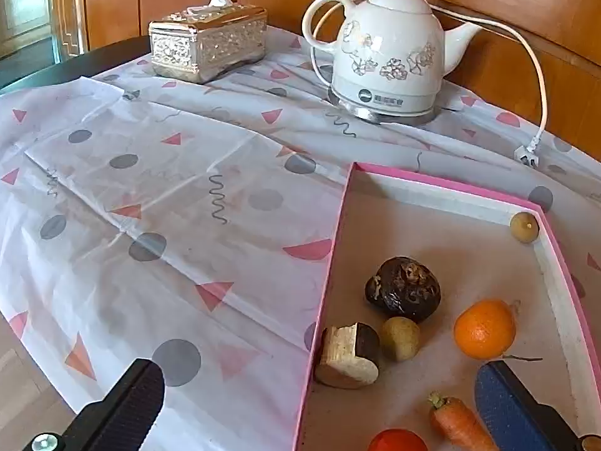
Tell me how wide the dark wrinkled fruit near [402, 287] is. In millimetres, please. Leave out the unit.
44
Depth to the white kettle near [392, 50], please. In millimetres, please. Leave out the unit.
404
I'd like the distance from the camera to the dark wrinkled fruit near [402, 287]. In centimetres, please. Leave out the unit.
23.3
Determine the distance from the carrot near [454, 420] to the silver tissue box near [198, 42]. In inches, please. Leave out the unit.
21.1
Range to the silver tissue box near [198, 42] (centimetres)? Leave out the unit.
46.7
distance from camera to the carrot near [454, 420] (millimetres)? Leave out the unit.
176
